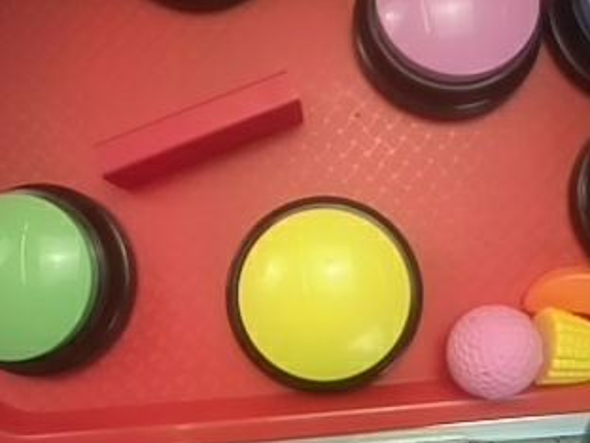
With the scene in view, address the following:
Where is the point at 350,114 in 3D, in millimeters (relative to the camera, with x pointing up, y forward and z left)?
(49, 293, -26)

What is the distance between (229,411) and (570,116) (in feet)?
0.679

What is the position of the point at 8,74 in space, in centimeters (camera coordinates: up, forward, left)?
(6.9, 30.7, 13.6)

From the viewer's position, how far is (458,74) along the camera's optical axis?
0.860 feet

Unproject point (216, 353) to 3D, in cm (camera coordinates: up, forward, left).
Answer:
(-5.9, 27.9, 3.6)

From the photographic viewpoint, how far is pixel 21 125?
0.993ft

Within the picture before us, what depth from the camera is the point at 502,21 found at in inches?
10.25

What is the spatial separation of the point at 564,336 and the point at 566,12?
0.145 meters

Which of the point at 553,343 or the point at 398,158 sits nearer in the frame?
the point at 553,343

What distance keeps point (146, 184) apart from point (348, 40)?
0.115 metres

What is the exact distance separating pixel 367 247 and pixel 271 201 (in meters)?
0.059

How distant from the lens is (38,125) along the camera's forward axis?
0.991 feet

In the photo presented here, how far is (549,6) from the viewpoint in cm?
28.7

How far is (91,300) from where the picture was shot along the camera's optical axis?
25.7cm

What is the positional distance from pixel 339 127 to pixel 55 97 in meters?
0.134

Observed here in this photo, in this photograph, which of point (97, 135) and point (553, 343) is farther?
point (97, 135)

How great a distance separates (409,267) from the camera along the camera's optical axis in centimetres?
25.5

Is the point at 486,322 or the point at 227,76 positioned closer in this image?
the point at 486,322

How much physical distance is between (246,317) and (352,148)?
0.094m

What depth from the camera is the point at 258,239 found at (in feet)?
0.845

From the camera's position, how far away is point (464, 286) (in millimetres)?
278
